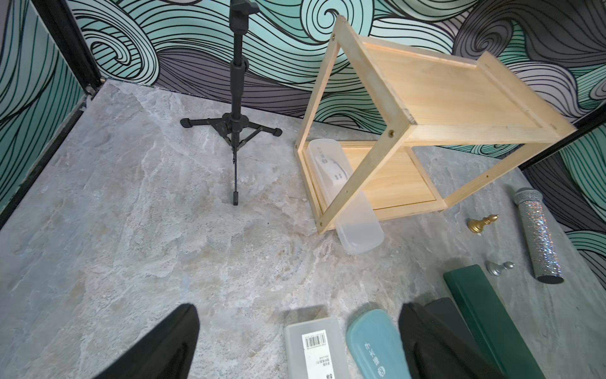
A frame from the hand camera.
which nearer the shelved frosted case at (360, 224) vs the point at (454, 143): the point at (454, 143)
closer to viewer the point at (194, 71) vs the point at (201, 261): the point at (201, 261)
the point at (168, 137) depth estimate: 38.1cm
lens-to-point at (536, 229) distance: 48.7cm
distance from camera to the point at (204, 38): 39.6cm
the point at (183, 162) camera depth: 36.5cm
